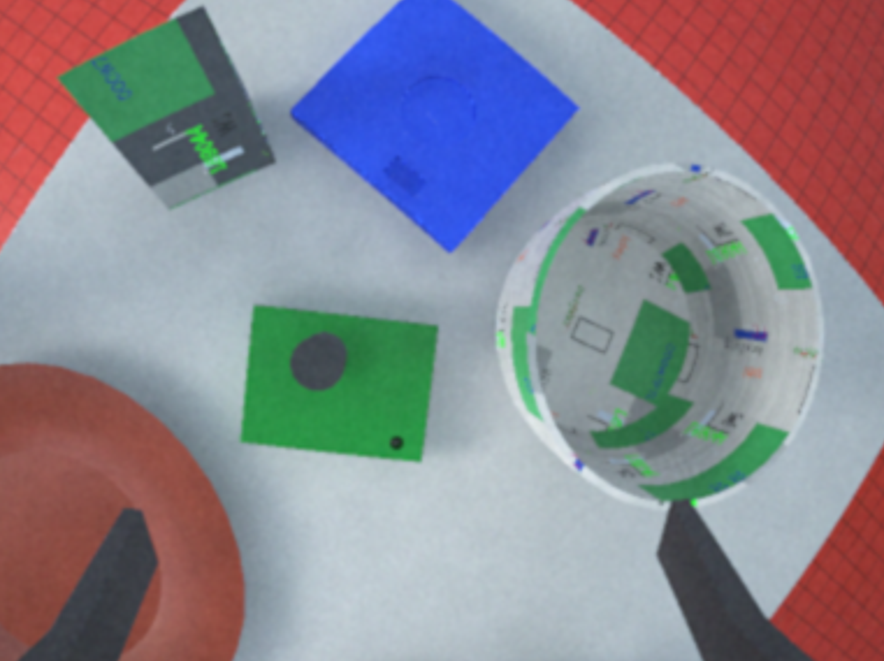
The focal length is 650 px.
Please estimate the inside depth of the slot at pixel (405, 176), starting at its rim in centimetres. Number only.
0.4

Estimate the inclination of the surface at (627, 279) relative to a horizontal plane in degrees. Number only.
0

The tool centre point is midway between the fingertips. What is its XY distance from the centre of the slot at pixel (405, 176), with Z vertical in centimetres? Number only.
11.0

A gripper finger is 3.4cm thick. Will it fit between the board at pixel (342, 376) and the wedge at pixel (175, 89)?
Yes.

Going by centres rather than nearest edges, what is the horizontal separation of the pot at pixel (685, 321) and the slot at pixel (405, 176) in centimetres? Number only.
13.8

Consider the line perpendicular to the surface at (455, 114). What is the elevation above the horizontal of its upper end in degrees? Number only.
90

